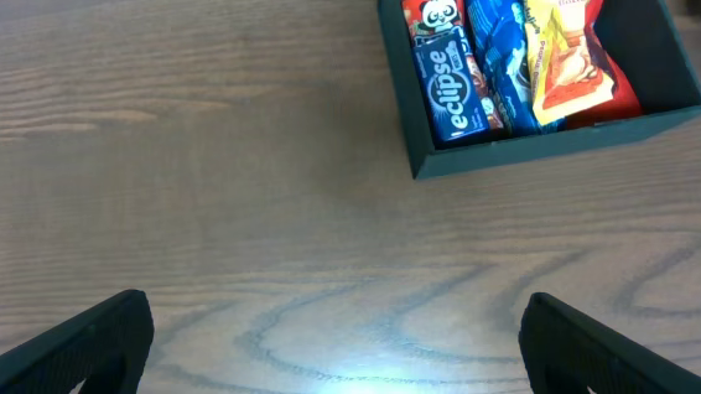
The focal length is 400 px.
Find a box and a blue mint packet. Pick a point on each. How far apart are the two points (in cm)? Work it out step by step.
Box: pixel (639, 36), depth: about 32.3 cm
Blue mint packet: pixel (460, 120), depth: about 29.6 cm
Offset across the image: about 17.1 cm
Depth offset = 32.3 - 29.6 = 2.7 cm
Distance = sqrt(offset across the image^2 + depth offset^2) = sqrt(17.1^2 + 2.7^2) = 17.3 cm
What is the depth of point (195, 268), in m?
0.353
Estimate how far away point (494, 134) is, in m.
0.314
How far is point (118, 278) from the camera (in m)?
0.356
